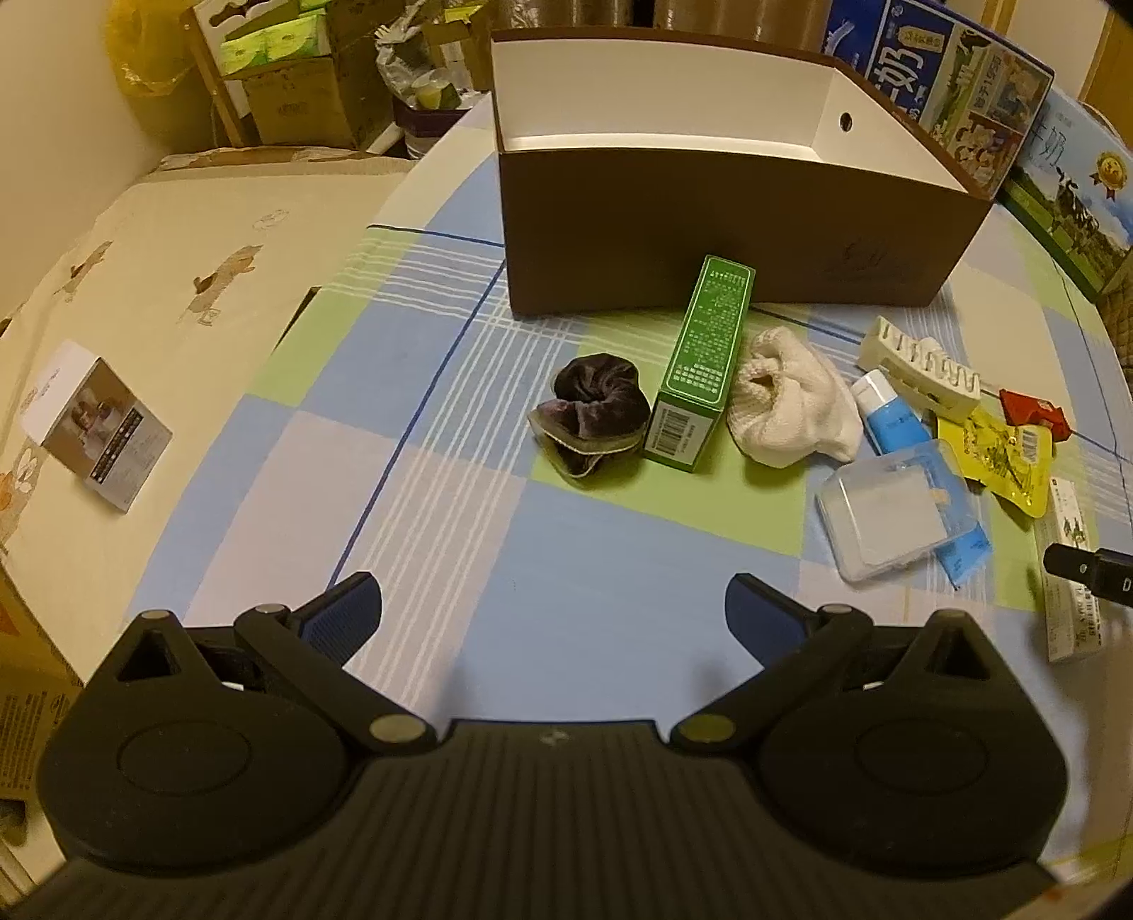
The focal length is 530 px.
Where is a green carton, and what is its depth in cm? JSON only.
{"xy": [690, 404], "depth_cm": 22.9}
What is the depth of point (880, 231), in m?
0.273
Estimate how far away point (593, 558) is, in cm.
24.7
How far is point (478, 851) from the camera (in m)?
0.040
